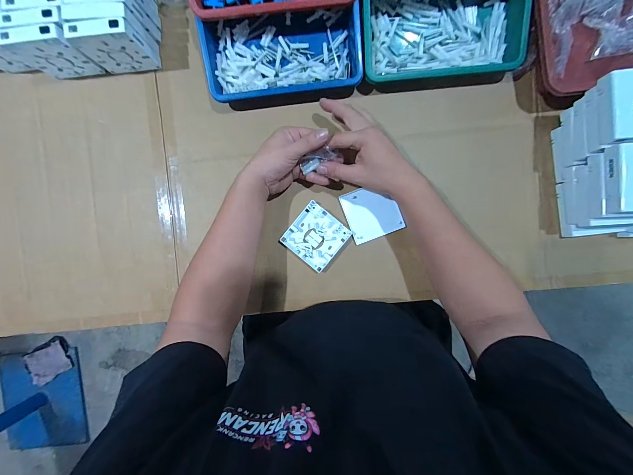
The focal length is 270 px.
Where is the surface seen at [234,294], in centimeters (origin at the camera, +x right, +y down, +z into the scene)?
(-11.4, 7.8, 36.7)

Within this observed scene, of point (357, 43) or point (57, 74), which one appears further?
point (57, 74)

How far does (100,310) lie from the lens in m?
0.462

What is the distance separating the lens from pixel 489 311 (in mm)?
319

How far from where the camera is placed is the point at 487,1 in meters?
0.404

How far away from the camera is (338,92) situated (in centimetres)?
44.3

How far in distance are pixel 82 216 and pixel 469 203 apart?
0.662 meters

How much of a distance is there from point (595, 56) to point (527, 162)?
18.2 cm

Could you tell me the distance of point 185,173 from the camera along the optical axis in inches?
17.98

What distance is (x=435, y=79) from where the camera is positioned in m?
0.429

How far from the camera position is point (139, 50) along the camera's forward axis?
1.345ft

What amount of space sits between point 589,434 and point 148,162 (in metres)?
0.617

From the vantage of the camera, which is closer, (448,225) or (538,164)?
(448,225)

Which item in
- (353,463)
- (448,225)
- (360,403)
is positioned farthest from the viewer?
(448,225)

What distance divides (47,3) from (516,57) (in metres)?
0.681

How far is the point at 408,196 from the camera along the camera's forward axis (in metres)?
0.356

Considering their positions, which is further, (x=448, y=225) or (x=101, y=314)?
(x=101, y=314)

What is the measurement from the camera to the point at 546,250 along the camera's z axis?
43.2 centimetres

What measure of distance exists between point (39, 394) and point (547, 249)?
1.894 metres

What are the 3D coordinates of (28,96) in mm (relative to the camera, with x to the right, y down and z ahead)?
(-504, -246, 466)

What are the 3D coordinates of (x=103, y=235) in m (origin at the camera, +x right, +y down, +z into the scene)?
(-0.369, -0.004, 0.462)

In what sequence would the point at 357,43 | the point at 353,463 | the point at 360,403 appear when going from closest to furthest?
1. the point at 353,463
2. the point at 360,403
3. the point at 357,43

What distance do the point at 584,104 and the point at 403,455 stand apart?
1.627 ft
